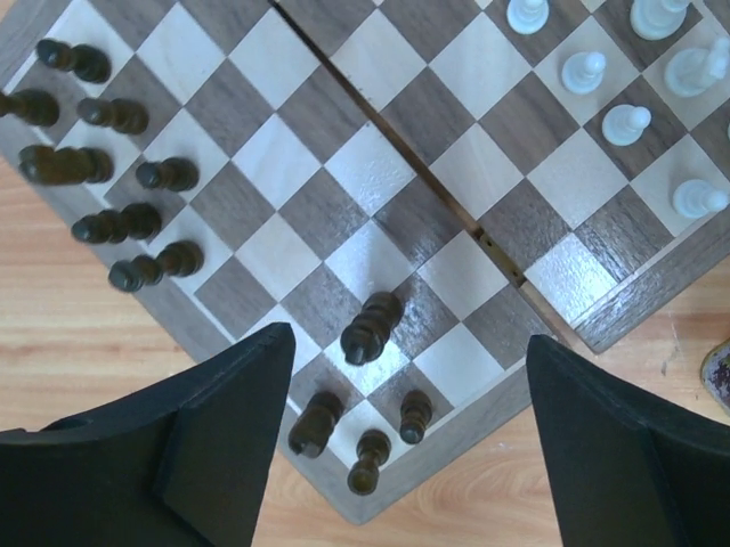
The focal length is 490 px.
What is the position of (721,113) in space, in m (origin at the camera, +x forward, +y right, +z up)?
(0.183, 0.142, 0.064)

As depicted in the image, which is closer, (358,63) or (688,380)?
(358,63)

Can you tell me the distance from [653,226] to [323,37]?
0.159 metres

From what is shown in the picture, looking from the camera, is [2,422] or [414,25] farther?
[2,422]

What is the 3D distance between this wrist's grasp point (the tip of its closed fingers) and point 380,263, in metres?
0.077

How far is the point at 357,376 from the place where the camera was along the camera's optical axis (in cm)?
23.5

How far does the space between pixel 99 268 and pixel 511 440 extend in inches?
9.44

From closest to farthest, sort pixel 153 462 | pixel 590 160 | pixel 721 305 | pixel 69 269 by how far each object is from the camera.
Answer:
pixel 153 462
pixel 590 160
pixel 721 305
pixel 69 269

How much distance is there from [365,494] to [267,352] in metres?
0.116

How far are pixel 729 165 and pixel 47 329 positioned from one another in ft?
1.155

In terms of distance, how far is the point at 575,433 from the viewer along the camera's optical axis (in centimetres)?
10.0

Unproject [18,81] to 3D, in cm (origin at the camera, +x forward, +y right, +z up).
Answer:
(23.9, -15.7, 8.8)

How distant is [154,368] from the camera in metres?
0.285

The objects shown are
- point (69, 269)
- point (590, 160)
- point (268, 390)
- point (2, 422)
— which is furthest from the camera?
point (2, 422)

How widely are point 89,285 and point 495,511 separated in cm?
25.5

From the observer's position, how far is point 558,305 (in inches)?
8.22

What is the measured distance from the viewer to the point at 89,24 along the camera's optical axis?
226mm

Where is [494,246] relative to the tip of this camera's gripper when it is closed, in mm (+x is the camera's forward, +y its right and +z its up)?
(64, 44, 32)

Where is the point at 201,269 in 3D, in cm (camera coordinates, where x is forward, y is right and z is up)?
(24.0, -7.6, 0.2)

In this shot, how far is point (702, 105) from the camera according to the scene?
0.603ft

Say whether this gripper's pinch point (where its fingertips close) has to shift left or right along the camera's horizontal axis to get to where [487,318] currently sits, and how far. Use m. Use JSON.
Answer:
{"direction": "right", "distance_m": 0.042}

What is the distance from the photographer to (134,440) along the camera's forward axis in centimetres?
7.0

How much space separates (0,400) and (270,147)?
0.236m

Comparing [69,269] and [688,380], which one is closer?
[688,380]

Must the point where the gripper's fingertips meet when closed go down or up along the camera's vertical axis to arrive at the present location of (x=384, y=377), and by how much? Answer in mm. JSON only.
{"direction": "down", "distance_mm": 29}

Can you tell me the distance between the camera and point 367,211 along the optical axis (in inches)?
8.58

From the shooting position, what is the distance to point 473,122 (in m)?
0.202
